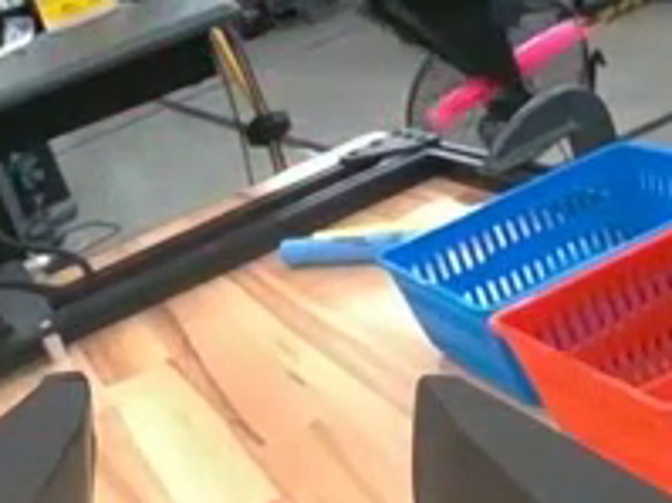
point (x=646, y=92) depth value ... 380.0 centimetres
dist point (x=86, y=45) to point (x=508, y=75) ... 70.1 centimetres
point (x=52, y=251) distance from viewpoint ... 84.5 centimetres
